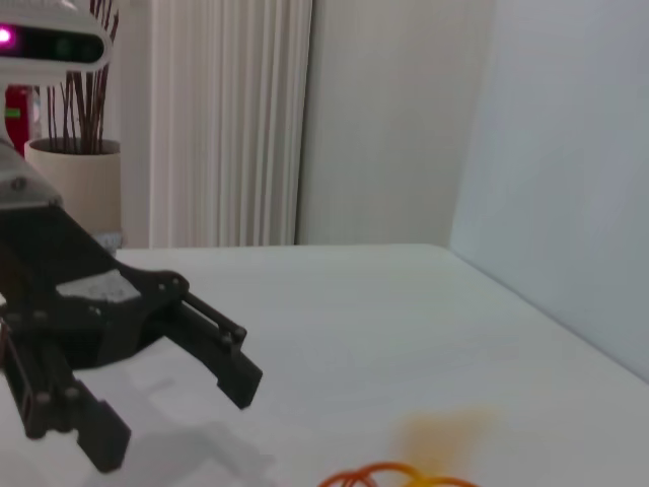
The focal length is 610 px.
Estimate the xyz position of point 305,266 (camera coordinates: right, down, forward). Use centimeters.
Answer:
(-2.7, 2.3, 65.0)

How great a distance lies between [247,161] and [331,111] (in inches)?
12.07

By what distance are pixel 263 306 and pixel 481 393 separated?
20.2 centimetres

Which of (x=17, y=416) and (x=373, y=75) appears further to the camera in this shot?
(x=373, y=75)

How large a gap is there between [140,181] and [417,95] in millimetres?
912

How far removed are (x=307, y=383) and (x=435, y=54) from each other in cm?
79.7

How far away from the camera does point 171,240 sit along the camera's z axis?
5.657 feet

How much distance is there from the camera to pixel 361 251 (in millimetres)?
714

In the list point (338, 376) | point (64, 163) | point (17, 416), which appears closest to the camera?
point (17, 416)

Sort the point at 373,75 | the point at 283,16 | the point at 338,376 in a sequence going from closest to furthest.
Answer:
the point at 338,376
the point at 373,75
the point at 283,16

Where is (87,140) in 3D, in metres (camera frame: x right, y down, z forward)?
(-0.860, -0.369, 2.188)

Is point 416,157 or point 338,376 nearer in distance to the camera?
point 338,376

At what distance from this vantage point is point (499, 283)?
66.4cm

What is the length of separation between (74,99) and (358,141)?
1.30m

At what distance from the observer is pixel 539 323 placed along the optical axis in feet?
1.87

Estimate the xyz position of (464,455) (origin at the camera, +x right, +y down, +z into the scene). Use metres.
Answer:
(0.080, 0.126, 0.372)

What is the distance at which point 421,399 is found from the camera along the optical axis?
0.43 m

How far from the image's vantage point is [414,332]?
525 mm

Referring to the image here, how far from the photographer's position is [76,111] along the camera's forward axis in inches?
86.75

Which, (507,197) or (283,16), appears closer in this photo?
(507,197)

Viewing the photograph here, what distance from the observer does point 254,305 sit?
54.2 centimetres

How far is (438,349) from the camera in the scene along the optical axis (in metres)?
0.50

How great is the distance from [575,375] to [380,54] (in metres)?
0.94
